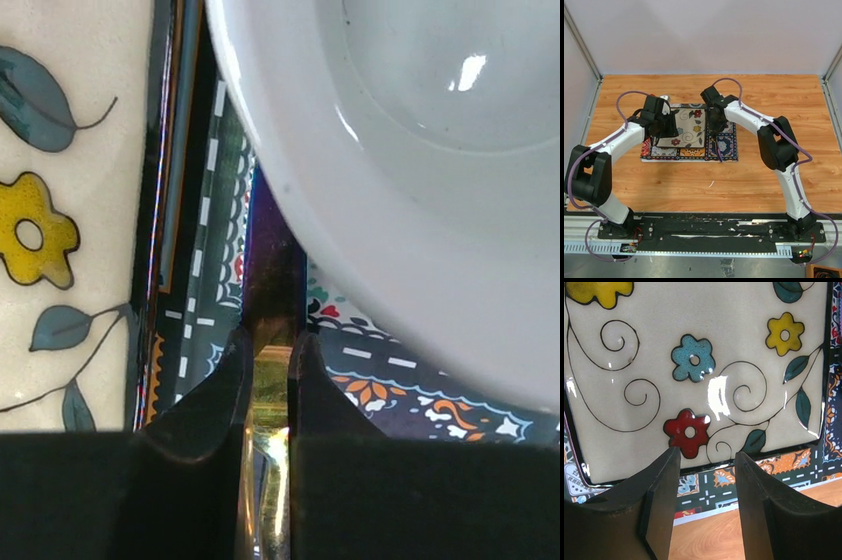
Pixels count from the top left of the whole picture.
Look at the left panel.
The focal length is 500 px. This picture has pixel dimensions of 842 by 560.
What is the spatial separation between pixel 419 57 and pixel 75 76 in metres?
0.078

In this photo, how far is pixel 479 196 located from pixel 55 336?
0.404 ft

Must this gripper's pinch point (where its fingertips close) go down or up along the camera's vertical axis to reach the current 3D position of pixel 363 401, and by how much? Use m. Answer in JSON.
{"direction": "down", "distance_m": 0.021}

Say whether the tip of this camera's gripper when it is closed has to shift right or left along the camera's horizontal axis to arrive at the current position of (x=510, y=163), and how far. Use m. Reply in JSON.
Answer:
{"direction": "right", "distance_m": 0.056}

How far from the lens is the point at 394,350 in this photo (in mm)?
153

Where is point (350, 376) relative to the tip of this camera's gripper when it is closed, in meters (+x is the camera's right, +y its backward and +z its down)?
(0.022, -0.010, 0.012)

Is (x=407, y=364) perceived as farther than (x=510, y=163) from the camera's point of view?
Yes

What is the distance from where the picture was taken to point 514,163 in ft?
0.388

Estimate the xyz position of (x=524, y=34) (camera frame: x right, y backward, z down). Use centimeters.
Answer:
(5.4, -10.8, -5.4)

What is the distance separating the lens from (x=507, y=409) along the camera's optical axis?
155 mm

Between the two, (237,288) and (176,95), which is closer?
(176,95)

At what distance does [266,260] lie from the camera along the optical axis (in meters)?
0.136

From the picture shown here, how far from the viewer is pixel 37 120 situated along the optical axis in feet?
0.400

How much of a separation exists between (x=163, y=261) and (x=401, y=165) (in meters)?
0.072

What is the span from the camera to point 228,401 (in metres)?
0.091

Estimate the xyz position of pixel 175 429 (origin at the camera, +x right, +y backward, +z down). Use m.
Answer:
(-0.016, -0.077, 0.023)

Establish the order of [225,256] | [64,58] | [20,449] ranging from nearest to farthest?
[20,449] → [64,58] → [225,256]

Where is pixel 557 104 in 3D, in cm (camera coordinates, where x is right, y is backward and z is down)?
(6.5, -11.4, -4.1)

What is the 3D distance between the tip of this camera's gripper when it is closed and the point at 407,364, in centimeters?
4.1

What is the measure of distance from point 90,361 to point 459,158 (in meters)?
0.116

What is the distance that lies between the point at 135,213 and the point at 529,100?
9.7 centimetres

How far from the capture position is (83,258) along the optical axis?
0.134 metres

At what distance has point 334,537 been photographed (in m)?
0.029

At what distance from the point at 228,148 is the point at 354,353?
72 millimetres

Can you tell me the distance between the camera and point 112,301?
5.34 inches

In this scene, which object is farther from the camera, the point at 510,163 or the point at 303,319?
the point at 303,319

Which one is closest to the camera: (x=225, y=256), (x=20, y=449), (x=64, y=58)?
(x=20, y=449)
